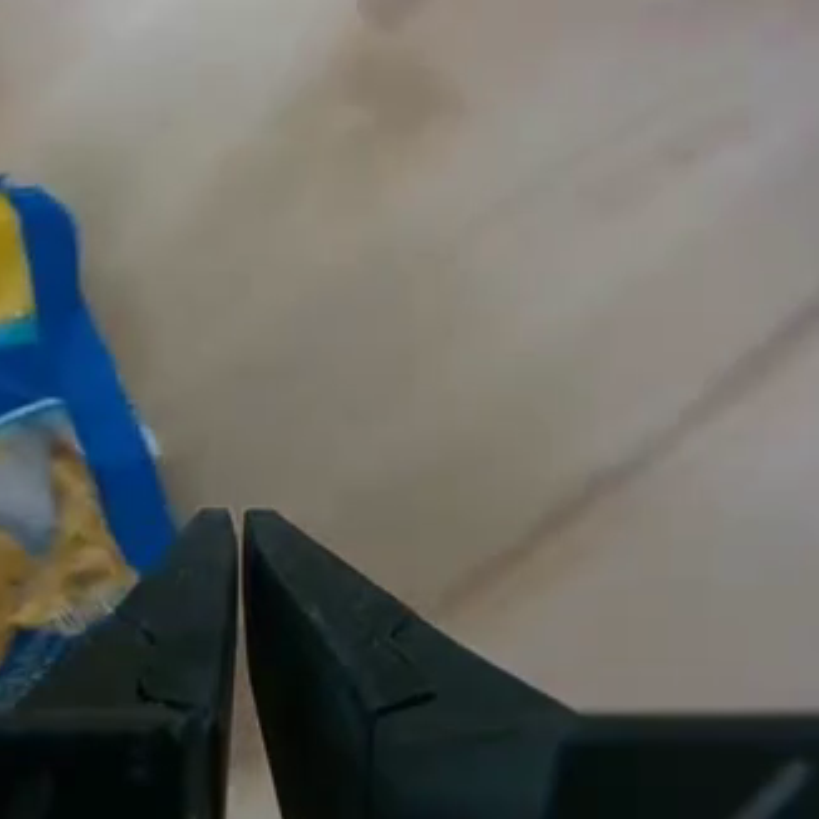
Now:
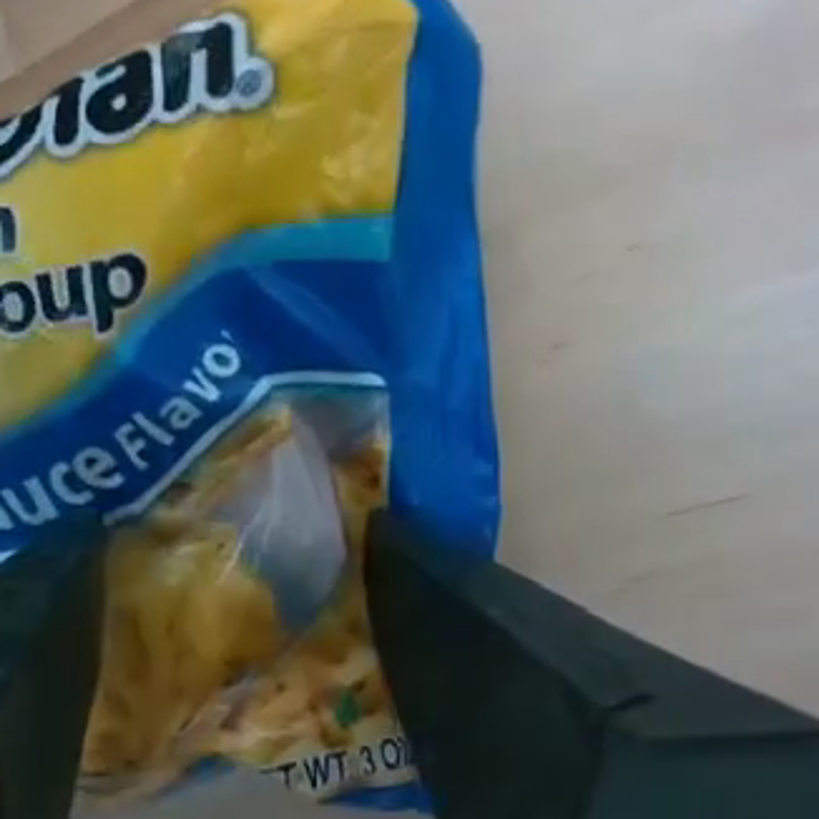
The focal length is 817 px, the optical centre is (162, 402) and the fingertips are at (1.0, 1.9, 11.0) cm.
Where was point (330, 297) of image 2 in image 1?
[11, 367]
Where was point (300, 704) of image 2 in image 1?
[56, 588]
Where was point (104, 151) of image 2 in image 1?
out of view
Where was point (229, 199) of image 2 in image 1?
out of view
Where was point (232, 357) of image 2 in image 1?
out of view
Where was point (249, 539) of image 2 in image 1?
out of view
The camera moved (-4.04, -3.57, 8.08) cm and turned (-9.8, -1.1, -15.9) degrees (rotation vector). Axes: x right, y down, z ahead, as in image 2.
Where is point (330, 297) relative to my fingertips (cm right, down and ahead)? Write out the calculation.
Same point in image 1: (11, 367)
Lens distortion: small
With the camera's turn undone = (11, 367) rotated by (9.8, 1.1, 15.9) degrees = (59, 187)
Parallax in x = 59 - 330 = -271 px
Pixels from centre = 59 - 162 = -103 px
Depth = (focal length * move right - pixels from centre * move ahead) / parallax = (817 * (-4.04) - (-103) * 8.08) / (-271) = (-3300.68 - (-832.24)) / (-271) = -2468.44 / (-271) = 9.1 cm
Right of the camera = (x - centre x) * depth / focal length = (330 - 162) * 9.1 / 817 = 1.9 cm
Down from the camera = (y - centre y) * depth / focal length = (297 - 402) * 9.1 / 817 = -1.2 cm
From the fingertips = (right, down, depth) - fingertips = (1.9, -1.2, 9.1) - (1.0, 1.9, 11.0) = (0.9, -3.1, -1.9) cm
Between the fingers? no
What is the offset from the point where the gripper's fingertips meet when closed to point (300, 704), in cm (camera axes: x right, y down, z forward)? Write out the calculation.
Same point in image 1: (56, 588)
Lens distortion: small
With the camera's turn undone = (56, 588) rotated by (9.8, 1.1, 15.9) degrees = (47, 414)
Parallax in y = 414 - 704 = -290 px
Pixels from centre = 414 - 402 = 12 px
Depth = (focal length * move down - pixels from centre * move ahead) / parallax = (817 * (-3.57) - 12 * 8.08) / (-290) = (-2916.69 - 96.96) / (-290) = -3013.65 / (-290) = 10.4 cm
Right of the camera = (x - centre x) * depth / focal length = (300 - 162) * 10.4 / 817 = 1.8 cm
Down from the camera = (y - centre y) * depth / focal length = (704 - 402) * 10.4 / 817 = 3.8 cm
From the fingertips = (right, down, depth) - fingertips = (1.8, 3.8, 10.4) - (1.0, 1.9, 11.0) = (0.8, 1.9, -0.6) cm
Between the fingers? maybe
